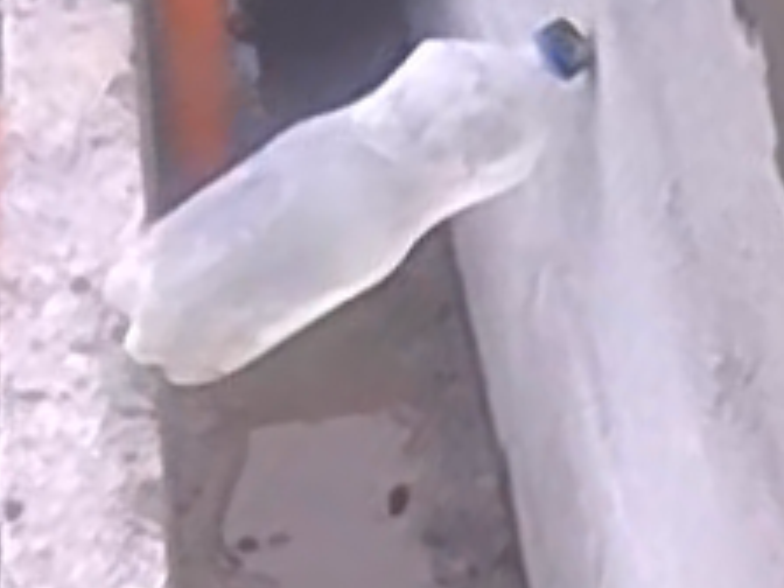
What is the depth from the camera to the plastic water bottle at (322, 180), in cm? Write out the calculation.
Opposite edges: (123, 349), (593, 39)
True size across the line of sight ≈ 31.2 cm
Apparent size = √((593 − 123)² + (349 − 39)²) = 563 px
Focal length ≈ 2060 px
Distance from the camera = focal length × true size / apparent size = 2060 × 31.2 / 563 = 114.2 cm
